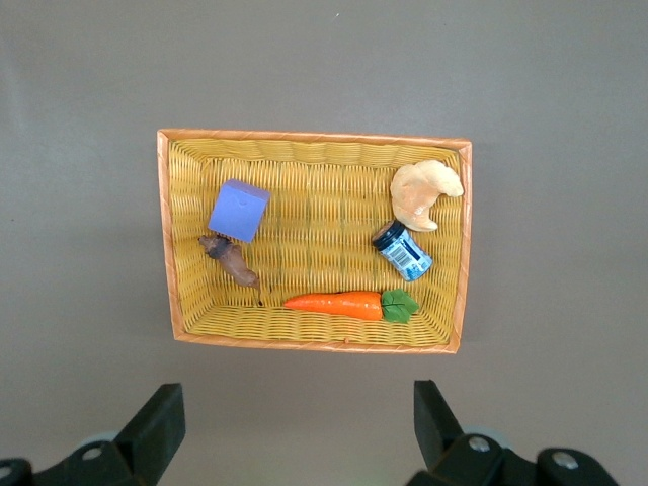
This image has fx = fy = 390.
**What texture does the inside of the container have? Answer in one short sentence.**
It has a woven, wicker-like texture.

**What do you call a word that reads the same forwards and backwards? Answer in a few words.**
A palindrome

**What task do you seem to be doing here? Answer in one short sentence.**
I seem to be picking objects from a basket or placing them in it.

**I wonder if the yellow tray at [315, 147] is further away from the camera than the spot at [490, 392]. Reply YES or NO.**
NO.

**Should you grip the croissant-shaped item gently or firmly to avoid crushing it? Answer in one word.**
Gently

